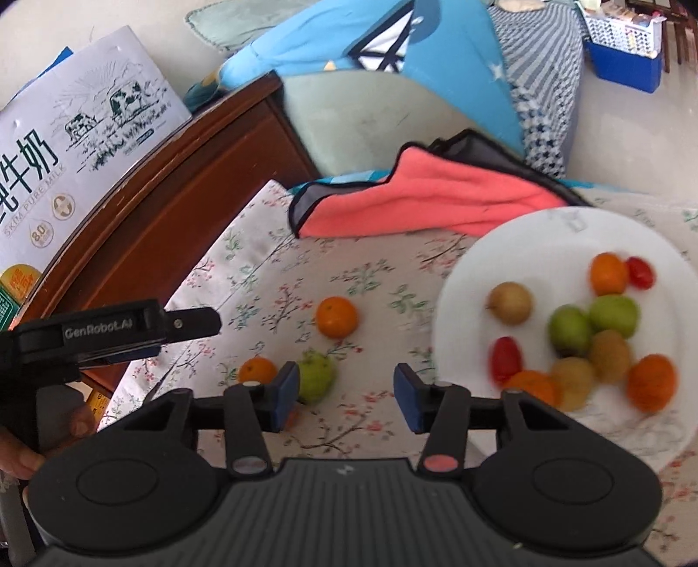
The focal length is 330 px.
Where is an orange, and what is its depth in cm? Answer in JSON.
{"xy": [335, 315], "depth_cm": 24.3}
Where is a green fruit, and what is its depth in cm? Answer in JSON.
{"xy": [611, 312], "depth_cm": 13.7}
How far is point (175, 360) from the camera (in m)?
0.336
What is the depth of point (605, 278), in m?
0.152
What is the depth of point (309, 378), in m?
0.216
